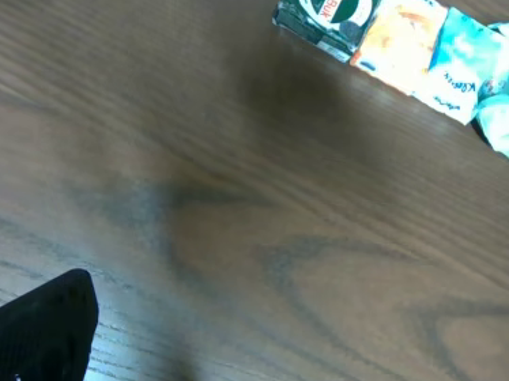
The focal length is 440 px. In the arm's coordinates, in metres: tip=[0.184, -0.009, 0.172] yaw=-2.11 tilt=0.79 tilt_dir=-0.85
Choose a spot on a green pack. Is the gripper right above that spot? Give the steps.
Green pack: at (324, 10)
Going straight down, the gripper lands at: (212, 278)
Error right in the picture ≈ 0.062 m
Error up in the picture ≈ 0.177 m
Picture right, in the arm's axes = (cos(yaw), sin(yaw)) = (cos(-2.11), sin(-2.11)) = (-0.513, -0.858)
Picture up, in the arm's axes = (-sin(yaw), cos(yaw)) = (0.858, -0.513)
Move = error right × picture right + error up × picture up = 0.062 × (-0.513, -0.858) + 0.177 × (0.858, -0.513) = (0.120, -0.144) m
Target = tip + move = (0.184, -0.009) + (0.120, -0.144) = (0.304, -0.153) m
Distance to move = √(0.120² + (-0.144)²) = 0.187 m
Lined up (within 0.02 m)? 0.187 ≥ 0.02, so no
